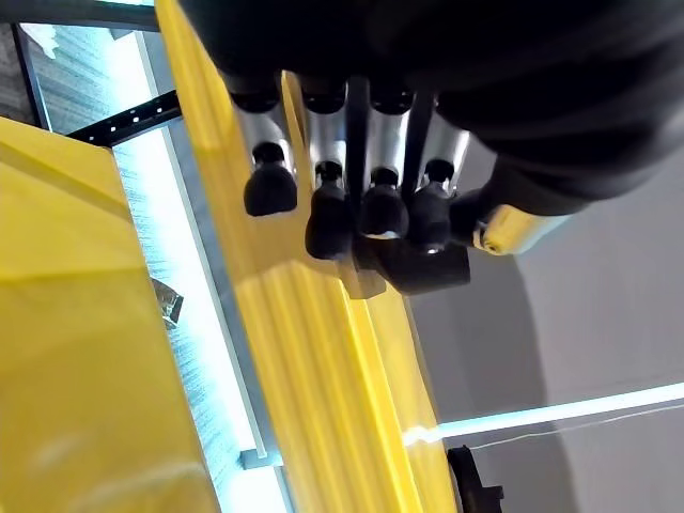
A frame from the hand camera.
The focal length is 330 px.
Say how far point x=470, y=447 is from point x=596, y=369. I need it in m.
Approx. 0.349 metres.
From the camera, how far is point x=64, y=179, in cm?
Approx. 54.1 centimetres.
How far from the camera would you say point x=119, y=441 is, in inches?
Approx. 21.0 inches.
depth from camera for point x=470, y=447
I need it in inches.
Approx. 33.0 inches.
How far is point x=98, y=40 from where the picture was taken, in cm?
Approx. 82.3 centimetres.
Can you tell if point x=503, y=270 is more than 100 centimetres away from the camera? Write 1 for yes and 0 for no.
0
